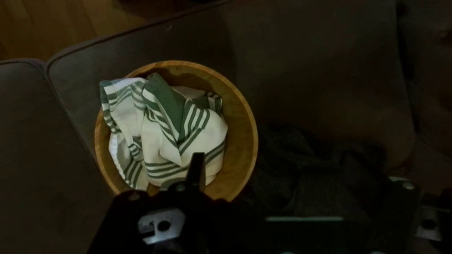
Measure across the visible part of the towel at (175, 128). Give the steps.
True size ≈ 21.1 cm
Edges: (110, 139), (224, 121)
Size in pixels = √((224 − 110)² + (139 − 121)²) = 115 px
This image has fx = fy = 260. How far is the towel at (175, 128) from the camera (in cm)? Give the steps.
Depth = focal length × true size / size in pixels = 260 × 21.1 / 115 = 47.7 cm
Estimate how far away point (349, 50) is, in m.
0.62
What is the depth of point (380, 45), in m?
0.64
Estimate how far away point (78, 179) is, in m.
0.57
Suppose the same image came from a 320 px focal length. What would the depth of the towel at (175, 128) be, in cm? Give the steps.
Depth = focal length × true size / size in pixels = 320 × 21.1 / 115 = 58.7 cm
